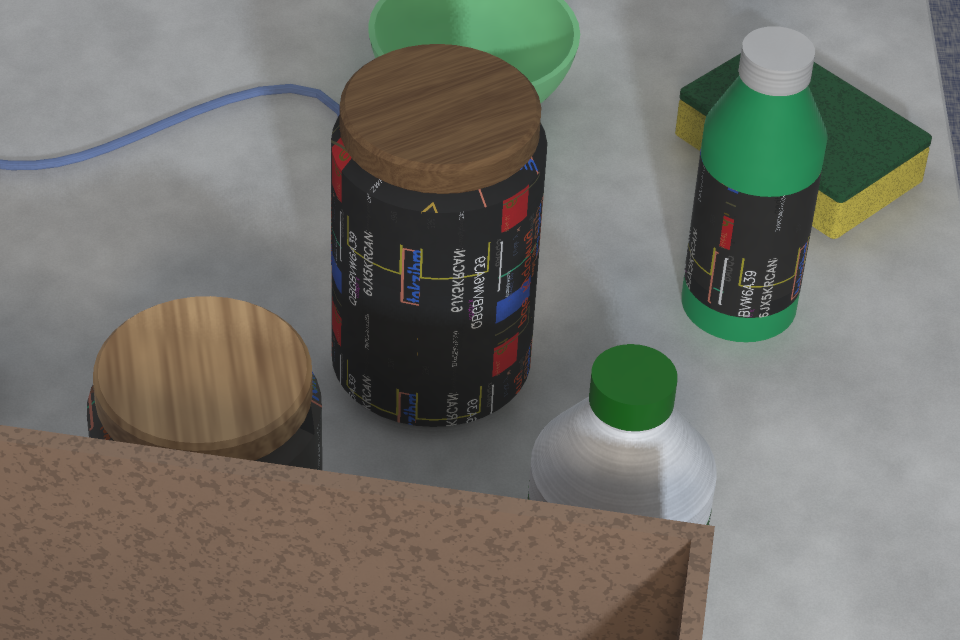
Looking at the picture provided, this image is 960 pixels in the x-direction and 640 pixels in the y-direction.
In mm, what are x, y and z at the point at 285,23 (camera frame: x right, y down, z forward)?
(-98, -150, 1234)

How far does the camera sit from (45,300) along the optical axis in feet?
3.55

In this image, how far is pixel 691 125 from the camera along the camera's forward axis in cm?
116.7

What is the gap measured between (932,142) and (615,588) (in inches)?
18.37

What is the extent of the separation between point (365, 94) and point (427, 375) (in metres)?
0.12

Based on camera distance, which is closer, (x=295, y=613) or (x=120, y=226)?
(x=295, y=613)

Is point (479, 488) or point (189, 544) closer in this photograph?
point (189, 544)

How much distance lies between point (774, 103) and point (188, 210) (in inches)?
11.34

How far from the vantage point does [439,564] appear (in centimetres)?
79.6

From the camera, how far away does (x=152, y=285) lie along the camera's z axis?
3.578ft

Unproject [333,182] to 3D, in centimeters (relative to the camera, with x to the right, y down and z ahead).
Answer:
(-5.9, -5.5, 97.6)

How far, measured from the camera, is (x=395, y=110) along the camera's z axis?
95.6 centimetres

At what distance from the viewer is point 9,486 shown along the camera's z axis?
80.2cm

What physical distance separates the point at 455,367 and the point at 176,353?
0.13 metres

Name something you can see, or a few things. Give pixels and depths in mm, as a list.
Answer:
- bottle (756, 192): 1020 mm

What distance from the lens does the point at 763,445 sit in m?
1.03

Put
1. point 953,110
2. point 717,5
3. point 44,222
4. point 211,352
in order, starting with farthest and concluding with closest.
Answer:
point 953,110 > point 717,5 > point 44,222 > point 211,352

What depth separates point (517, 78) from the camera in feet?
3.19
